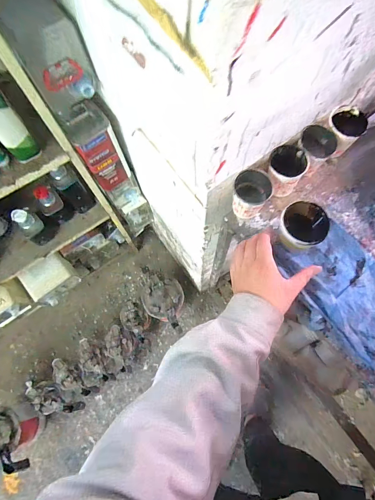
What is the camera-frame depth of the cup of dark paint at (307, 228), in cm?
50.1
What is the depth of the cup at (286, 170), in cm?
55.2
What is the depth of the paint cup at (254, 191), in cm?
54.3
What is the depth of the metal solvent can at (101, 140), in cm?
79.3
